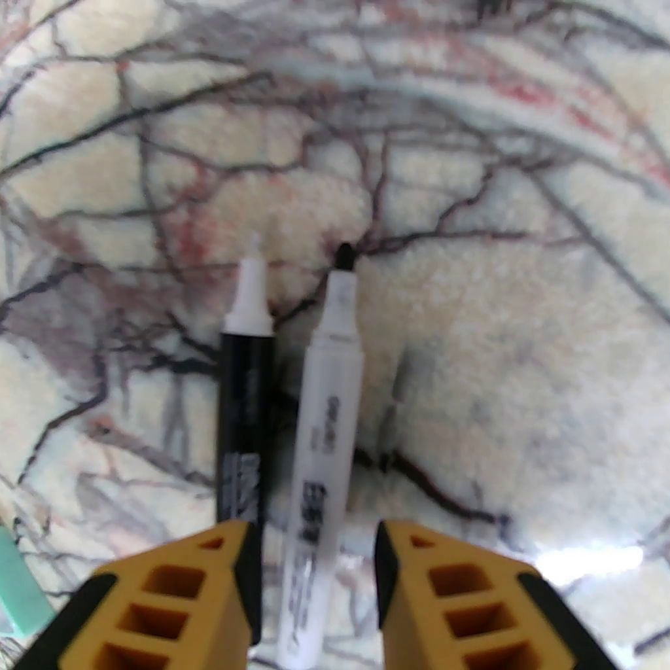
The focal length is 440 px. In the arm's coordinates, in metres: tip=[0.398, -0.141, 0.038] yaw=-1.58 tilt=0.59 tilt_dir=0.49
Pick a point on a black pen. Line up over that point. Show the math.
Black pen: pixel (245, 405)
Where the gripper would land: (307, 507)
Error right in the picture ~ -0.016 m
Error up in the picture ~ 0.025 m
Picture right, in the arm's axes = (cos(yaw), sin(yaw)) = (cos(-1.58), sin(-1.58)) = (-0.009, -1.000)
Picture up, in the arm's axes = (-sin(yaw), cos(yaw)) = (1.000, -0.009)
Move = error right * picture right + error up * picture up = -0.016 * (-0.009, -1.000) + 0.025 * (1.000, -0.009) = (0.025, 0.016) m
Goal = tip + move = (0.398, -0.141) + (0.025, 0.016) = (0.423, -0.125) m
Distance to move = sqrt(0.025**2 + 0.016**2) = 0.030 m
Already lined up (within 0.02 m)? 0.030 >= 0.02, so no
